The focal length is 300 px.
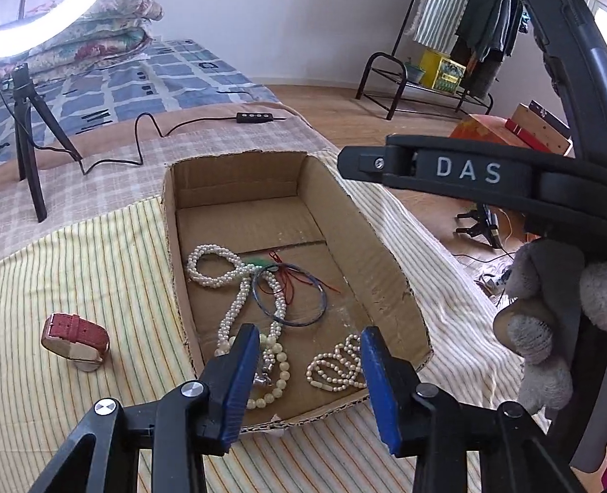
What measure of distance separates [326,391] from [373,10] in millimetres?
2191

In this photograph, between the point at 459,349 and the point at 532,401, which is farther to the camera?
the point at 459,349

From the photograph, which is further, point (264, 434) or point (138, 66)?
point (138, 66)

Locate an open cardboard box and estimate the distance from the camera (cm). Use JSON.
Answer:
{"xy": [404, 286], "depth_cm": 23.9}

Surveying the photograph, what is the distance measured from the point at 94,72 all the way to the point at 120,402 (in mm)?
1036

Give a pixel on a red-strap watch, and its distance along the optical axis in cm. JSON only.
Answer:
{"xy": [74, 339], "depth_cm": 15.3}

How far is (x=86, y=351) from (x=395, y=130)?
1.718m

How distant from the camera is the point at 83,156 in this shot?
1.179 feet

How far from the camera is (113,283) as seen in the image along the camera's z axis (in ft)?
0.783

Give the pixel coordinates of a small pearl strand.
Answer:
[336, 368]

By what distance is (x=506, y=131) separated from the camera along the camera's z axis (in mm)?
1330

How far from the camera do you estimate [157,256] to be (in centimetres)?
27.2

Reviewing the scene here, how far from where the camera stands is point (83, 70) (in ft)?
2.234

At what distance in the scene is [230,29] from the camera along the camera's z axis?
4.157 ft

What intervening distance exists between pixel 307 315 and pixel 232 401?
192mm

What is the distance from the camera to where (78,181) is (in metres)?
0.320

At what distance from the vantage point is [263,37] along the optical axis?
1.389 meters

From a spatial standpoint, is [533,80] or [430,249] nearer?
[430,249]

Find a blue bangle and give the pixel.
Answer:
(307,322)

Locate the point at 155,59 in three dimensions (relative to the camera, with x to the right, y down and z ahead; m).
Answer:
(-0.538, -0.686, 0.833)

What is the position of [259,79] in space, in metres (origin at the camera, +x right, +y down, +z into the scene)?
(-0.267, -1.018, 1.607)
